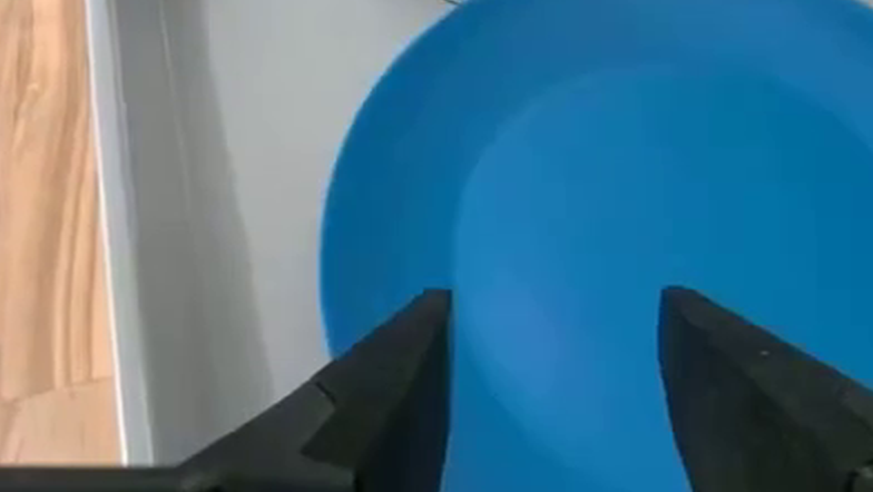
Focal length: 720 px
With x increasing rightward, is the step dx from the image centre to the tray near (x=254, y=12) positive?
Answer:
No
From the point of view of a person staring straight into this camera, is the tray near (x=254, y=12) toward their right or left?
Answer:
Right
